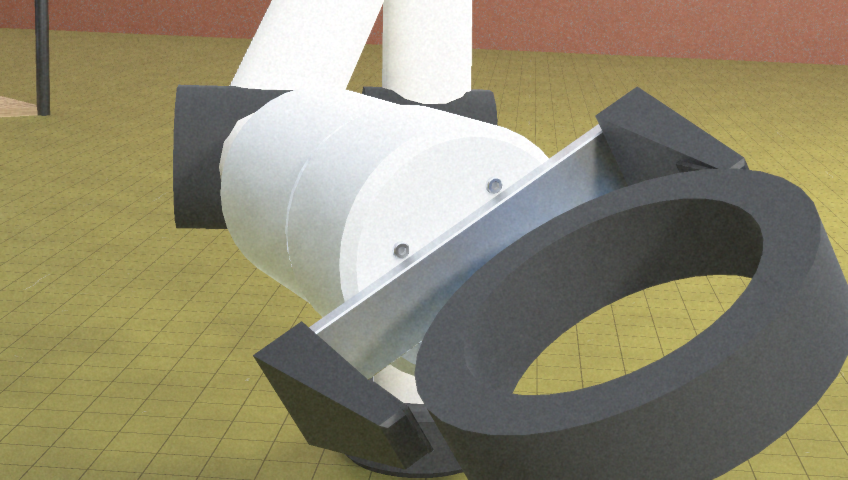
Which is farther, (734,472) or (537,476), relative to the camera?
(734,472)

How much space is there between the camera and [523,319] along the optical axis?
0.376 metres

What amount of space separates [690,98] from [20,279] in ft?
5.499

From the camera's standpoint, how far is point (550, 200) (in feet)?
1.387

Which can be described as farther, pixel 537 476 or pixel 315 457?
pixel 315 457

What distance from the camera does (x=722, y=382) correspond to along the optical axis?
0.296 meters

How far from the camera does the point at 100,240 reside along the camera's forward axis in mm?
1233

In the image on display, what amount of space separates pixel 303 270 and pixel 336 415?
0.081 m

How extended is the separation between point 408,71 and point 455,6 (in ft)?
0.131

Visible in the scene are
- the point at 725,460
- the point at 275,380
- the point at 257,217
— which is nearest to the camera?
the point at 725,460

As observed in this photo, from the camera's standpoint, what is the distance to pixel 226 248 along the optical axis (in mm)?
1221

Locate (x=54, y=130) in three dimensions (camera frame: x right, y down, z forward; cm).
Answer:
(-47.7, -14.1, 186.4)

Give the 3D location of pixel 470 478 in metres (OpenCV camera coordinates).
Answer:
(0.011, 0.056, 0.338)

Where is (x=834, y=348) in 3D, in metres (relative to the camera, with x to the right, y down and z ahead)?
(0.089, 0.024, 0.313)

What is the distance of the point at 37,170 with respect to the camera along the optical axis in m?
1.563

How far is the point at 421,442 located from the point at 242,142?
0.186 m

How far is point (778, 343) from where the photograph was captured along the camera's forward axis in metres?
0.300

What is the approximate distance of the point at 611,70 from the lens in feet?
9.967

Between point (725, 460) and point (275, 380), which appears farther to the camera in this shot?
point (275, 380)

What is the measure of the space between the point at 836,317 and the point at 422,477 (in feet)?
1.409

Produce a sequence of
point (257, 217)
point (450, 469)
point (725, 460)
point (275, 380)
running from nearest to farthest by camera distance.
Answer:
1. point (725, 460)
2. point (275, 380)
3. point (257, 217)
4. point (450, 469)

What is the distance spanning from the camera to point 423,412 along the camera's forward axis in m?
0.716

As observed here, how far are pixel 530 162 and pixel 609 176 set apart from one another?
25mm
